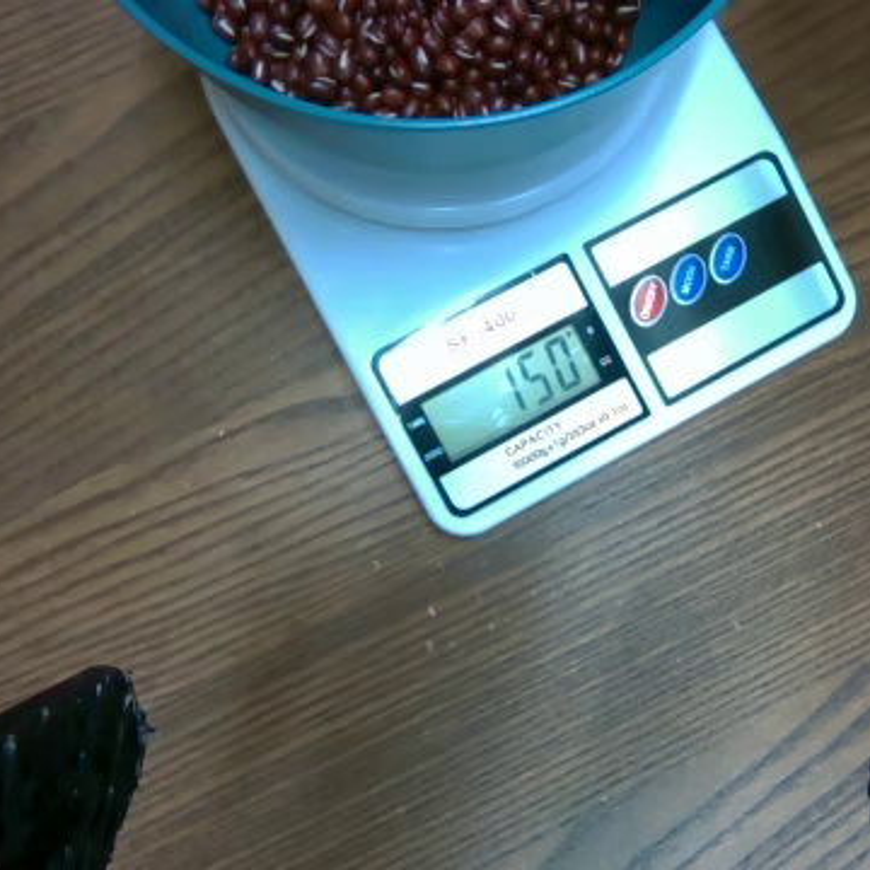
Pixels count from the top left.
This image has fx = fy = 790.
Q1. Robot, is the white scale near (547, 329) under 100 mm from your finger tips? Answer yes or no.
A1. No

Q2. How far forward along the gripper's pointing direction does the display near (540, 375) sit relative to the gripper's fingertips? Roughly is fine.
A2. About 15 cm

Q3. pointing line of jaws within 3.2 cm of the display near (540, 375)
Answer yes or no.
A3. Yes

